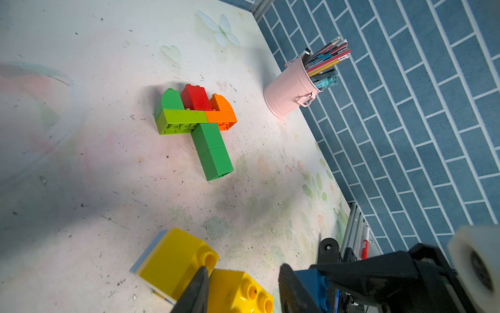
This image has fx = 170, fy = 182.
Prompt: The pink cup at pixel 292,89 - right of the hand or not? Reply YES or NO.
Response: YES

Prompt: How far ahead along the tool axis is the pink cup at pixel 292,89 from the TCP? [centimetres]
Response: 38.3 centimetres from the fingertips.

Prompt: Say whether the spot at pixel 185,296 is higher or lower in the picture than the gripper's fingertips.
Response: The spot at pixel 185,296 is lower in the picture.

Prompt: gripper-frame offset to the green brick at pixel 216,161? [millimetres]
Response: You'd move 41 millimetres to the left, 21 millimetres down and 172 millimetres forward.

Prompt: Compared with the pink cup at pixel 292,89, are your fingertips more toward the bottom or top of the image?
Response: The fingertips are closer to the bottom edge than the pink cup at pixel 292,89.

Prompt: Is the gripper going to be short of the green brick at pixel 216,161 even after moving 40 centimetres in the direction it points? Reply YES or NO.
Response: NO

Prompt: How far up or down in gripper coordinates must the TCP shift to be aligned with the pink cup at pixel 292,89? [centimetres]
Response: The TCP, moving up or down in the gripper's frame to center on the pink cup at pixel 292,89, needs to go 5.6 centimetres up.

